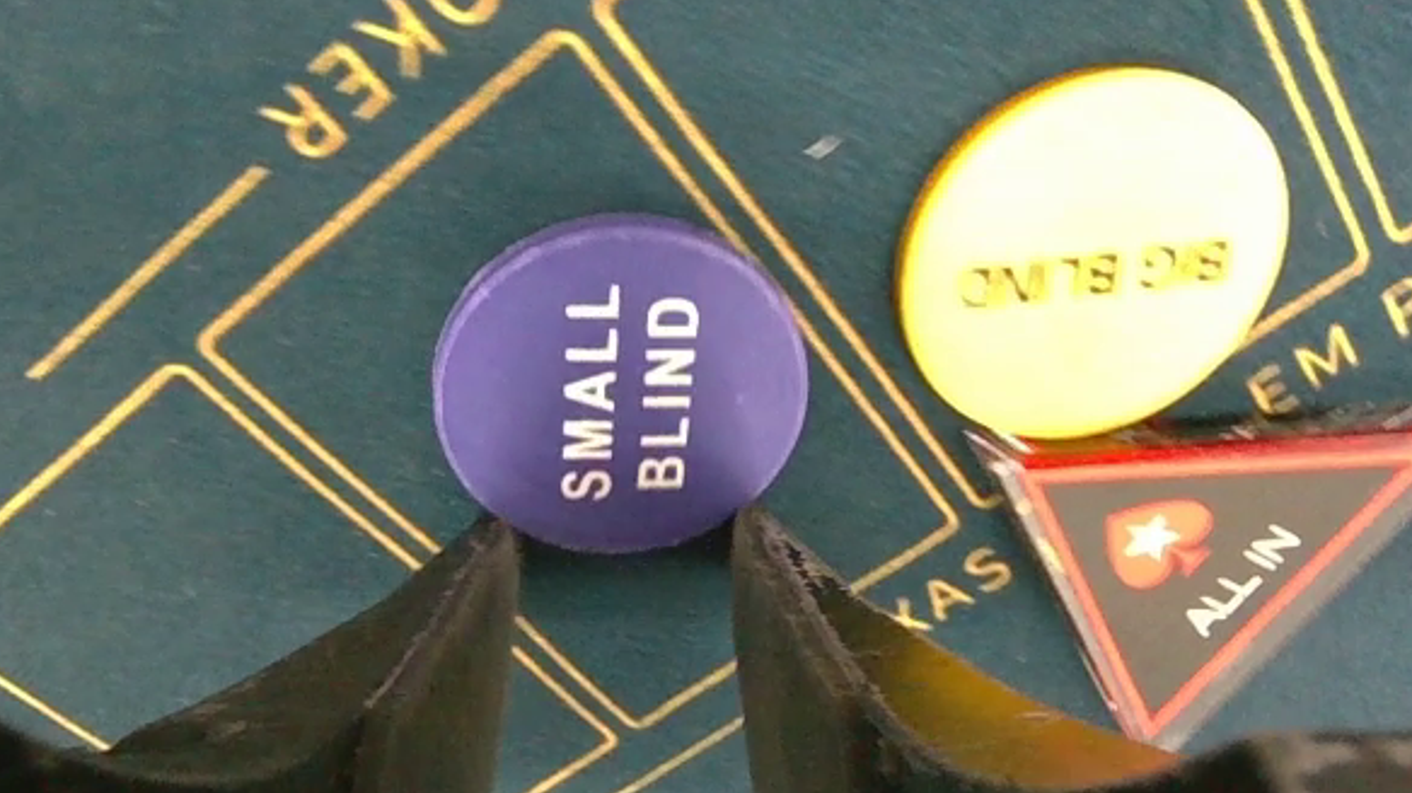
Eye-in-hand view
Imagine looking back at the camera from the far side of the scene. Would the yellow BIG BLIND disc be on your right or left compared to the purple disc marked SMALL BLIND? left
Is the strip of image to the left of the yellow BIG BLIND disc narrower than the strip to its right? no
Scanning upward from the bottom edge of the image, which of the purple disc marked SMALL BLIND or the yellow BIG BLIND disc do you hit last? the yellow BIG BLIND disc
